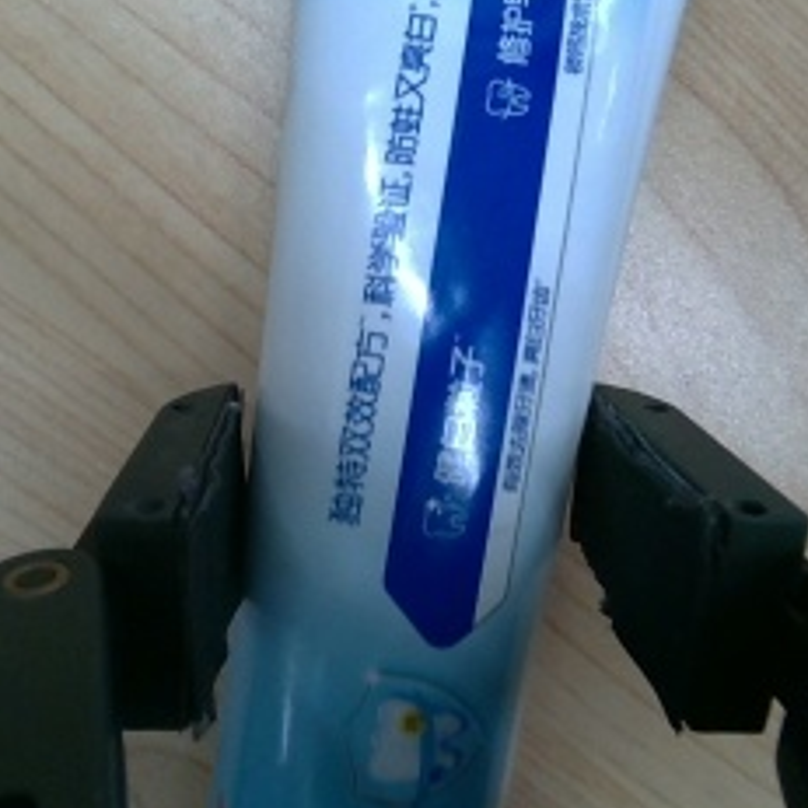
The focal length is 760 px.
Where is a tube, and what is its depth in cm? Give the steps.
Position in the image: (477, 85)
Edges: (260, 377), (580, 411)
Apparent size = √((580 − 260)² + (411 − 377)²) = 322 px
True size ≈ 3.4 cm
Depth = focal length × true size ÷ apparent size = 760 × 3.4 ÷ 322 = 8.0 cm
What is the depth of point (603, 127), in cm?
7.5
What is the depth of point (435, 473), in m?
0.074
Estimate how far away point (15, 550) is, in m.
0.119
